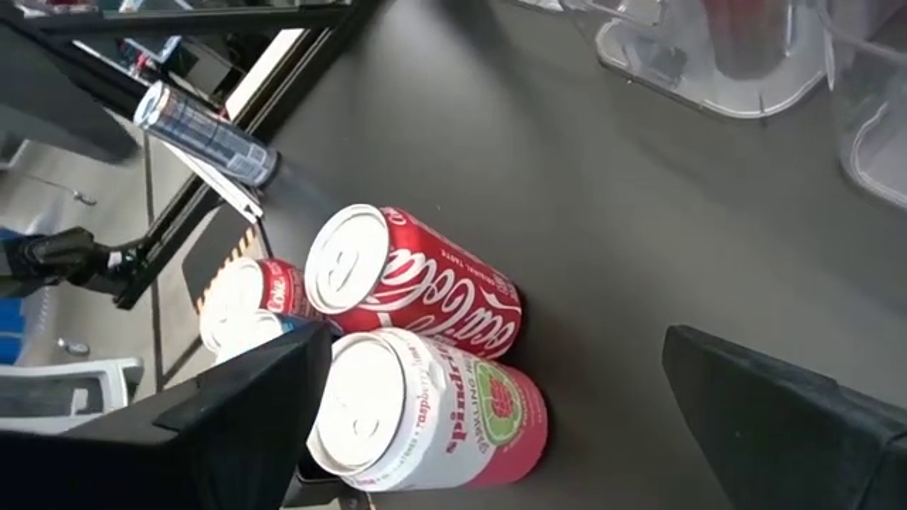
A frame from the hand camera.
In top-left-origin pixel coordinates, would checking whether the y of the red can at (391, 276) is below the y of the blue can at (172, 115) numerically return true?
No

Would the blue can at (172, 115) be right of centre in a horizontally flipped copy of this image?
Yes

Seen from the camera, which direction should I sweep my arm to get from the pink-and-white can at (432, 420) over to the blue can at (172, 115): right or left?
Left

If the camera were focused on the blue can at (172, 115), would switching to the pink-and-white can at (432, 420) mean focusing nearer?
Yes

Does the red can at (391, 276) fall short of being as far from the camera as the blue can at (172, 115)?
Yes

